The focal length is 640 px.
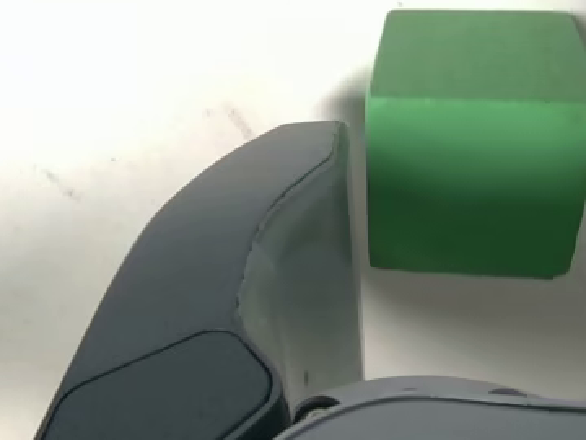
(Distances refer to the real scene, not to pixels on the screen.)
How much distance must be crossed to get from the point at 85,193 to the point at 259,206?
0.110 m

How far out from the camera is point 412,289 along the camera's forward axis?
0.618ft

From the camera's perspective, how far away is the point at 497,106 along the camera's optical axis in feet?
0.330

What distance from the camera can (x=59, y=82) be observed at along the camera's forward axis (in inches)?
6.54

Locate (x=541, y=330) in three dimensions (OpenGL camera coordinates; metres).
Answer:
(0.075, -0.033, -0.188)

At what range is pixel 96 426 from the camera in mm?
69

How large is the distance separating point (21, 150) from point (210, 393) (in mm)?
138

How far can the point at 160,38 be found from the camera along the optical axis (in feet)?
0.497

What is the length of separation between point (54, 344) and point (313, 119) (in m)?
0.145

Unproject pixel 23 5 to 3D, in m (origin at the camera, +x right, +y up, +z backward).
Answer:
(-0.064, 0.051, -0.154)

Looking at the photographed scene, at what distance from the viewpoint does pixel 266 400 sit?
6.9 cm

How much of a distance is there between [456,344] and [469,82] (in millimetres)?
115

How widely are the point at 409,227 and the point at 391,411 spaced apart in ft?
0.188

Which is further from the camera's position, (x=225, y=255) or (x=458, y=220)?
(x=458, y=220)

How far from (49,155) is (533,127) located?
0.136 metres

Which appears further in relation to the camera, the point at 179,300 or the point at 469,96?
the point at 469,96

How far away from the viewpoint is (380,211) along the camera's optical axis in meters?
0.114

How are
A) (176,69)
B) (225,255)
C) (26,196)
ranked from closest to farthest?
(225,255) < (176,69) < (26,196)

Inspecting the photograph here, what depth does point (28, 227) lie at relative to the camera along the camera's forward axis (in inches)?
8.07

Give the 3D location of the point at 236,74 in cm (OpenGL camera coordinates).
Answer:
(-1.3, 3.5, -15.3)

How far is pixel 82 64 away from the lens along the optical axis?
0.529ft

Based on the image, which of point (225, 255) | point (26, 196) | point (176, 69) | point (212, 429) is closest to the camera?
point (212, 429)

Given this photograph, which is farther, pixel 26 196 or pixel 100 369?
pixel 26 196
